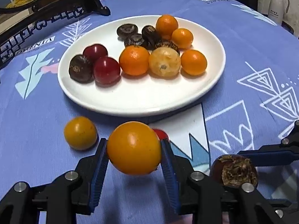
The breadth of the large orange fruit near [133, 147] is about 34 mm.
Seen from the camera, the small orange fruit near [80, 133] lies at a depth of 169 mm.
